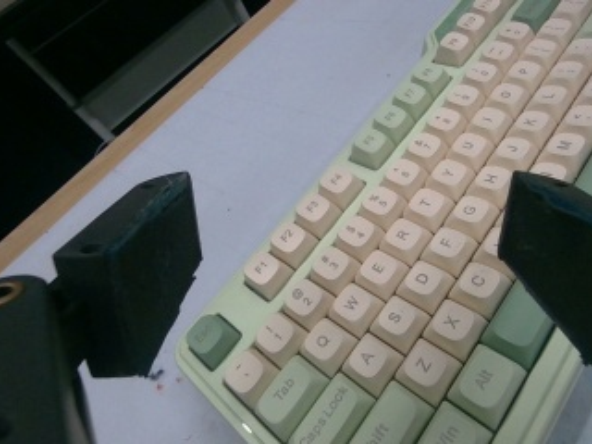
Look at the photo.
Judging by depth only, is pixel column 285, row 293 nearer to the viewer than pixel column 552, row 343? no
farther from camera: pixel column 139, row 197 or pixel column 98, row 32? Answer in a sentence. Of pixel column 139, row 197 and pixel column 98, row 32, the one with the larger depth is pixel column 98, row 32.
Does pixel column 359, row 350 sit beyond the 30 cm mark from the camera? no
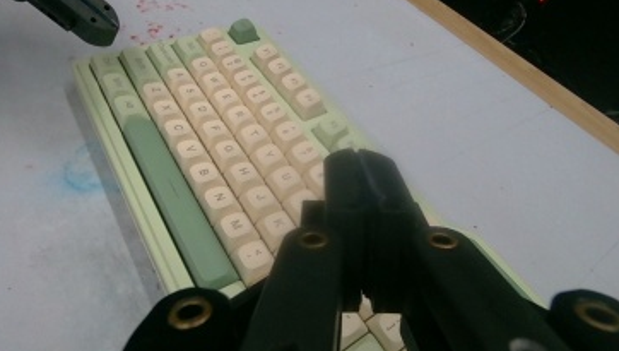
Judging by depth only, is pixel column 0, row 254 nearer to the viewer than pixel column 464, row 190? yes
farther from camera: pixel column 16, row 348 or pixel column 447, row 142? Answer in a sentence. Of pixel column 16, row 348 and pixel column 447, row 142, the one with the larger depth is pixel column 447, row 142.
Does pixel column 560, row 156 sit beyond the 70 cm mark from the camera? no
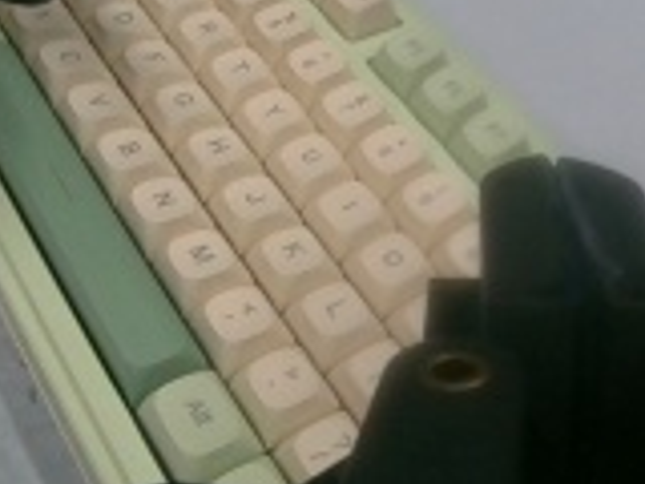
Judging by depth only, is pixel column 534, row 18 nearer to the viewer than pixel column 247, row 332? no
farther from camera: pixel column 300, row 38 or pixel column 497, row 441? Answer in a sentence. Of pixel column 300, row 38 and pixel column 497, row 441, the one with the larger depth is pixel column 300, row 38.
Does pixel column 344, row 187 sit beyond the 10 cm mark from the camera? yes
